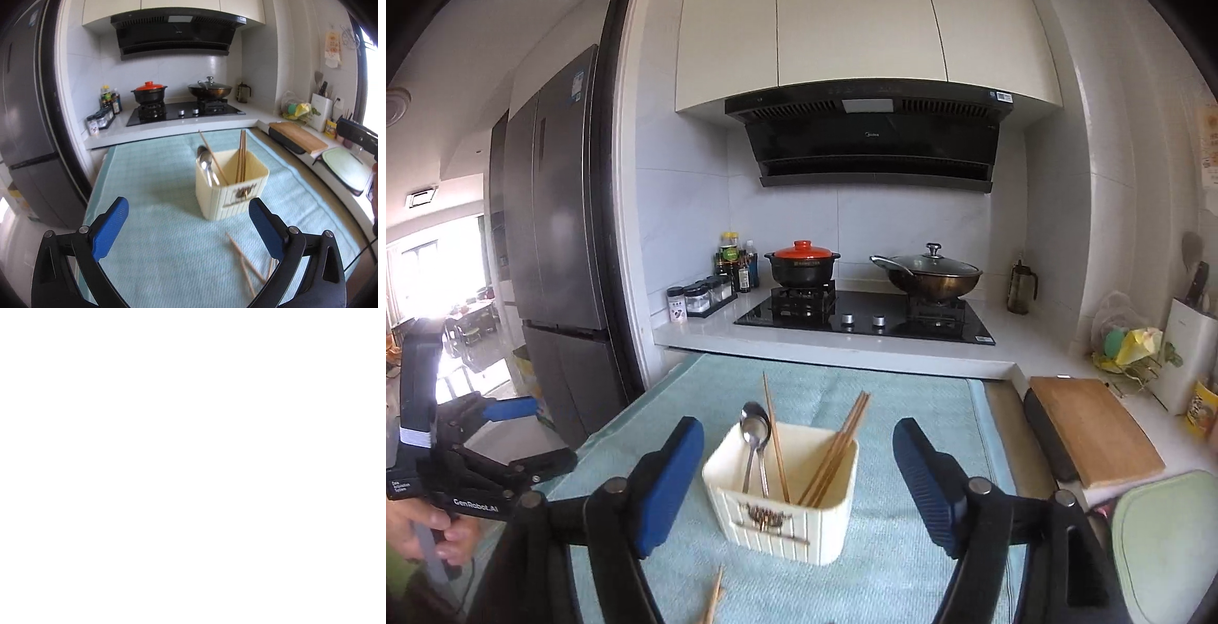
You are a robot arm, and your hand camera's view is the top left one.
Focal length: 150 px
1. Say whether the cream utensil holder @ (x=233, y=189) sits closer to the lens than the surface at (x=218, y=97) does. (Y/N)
Y.
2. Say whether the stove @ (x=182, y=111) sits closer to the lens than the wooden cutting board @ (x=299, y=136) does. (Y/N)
N.
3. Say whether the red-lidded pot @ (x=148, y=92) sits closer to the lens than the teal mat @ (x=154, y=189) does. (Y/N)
N.
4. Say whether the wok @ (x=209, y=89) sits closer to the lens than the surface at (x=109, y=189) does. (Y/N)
N.
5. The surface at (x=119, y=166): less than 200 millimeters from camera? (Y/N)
N.
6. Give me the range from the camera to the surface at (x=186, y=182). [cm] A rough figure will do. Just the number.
48
